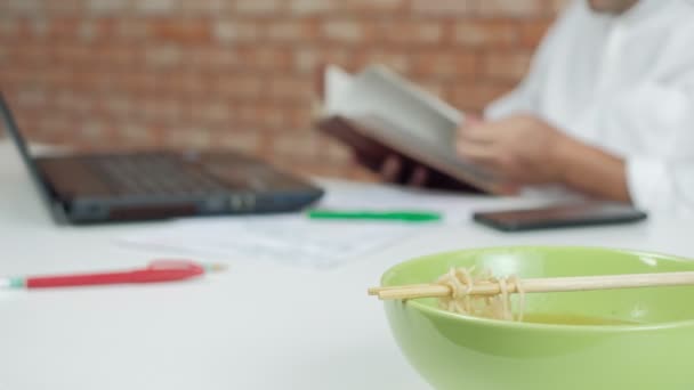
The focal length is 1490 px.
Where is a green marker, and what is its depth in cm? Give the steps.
Position in the image: (377, 216)
Opposite edges: (308, 213), (442, 217)
Span in the image = √((442 − 308)² + (217 − 213)²) = 134 px
True span ≈ 11.9 cm
Distance from the camera = focal length × true span / span in the image = 1490 × 11.9 / 134 = 132.3 cm
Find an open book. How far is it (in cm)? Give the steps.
Position in the image: (397, 126)
Opposite edges: (324, 82), (505, 187)
Span in the image = √((505 − 324)² + (187 − 82)²) = 209 px
True span ≈ 21.5 cm
Distance from the camera = focal length × true span / span in the image = 1490 × 21.5 / 209 = 153.3 cm
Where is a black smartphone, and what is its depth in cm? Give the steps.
Position in the image: (562, 216)
Opposite edges: (475, 220), (644, 213)
Span in the image = √((644 − 475)² + (220 − 213)²) = 169 px
True span ≈ 14.7 cm
Distance from the camera = focal length × true span / span in the image = 1490 × 14.7 / 169 = 129.6 cm
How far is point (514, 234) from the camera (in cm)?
127.9
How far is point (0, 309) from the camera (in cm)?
104.5
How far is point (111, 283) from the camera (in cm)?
110.0
